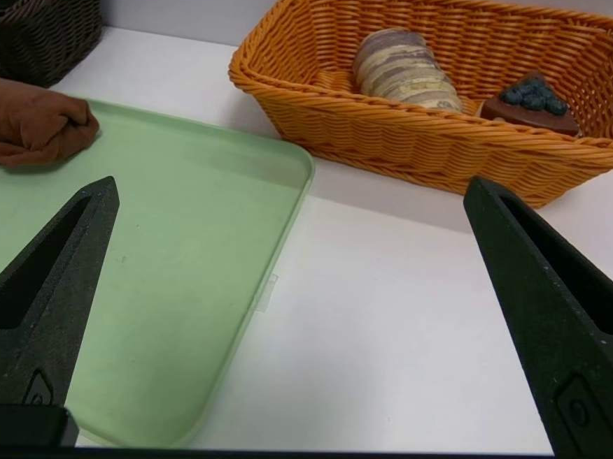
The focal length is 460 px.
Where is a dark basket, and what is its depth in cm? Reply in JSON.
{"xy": [24, 44], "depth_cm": 44.2}
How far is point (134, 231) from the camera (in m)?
0.35
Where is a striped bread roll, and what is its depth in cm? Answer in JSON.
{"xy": [397, 72], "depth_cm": 38.6}
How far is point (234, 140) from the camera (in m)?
0.42
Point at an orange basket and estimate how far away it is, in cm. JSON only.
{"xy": [494, 40], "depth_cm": 41.3}
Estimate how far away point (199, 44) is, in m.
0.56
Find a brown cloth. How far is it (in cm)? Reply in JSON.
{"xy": [21, 124], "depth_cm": 36.6}
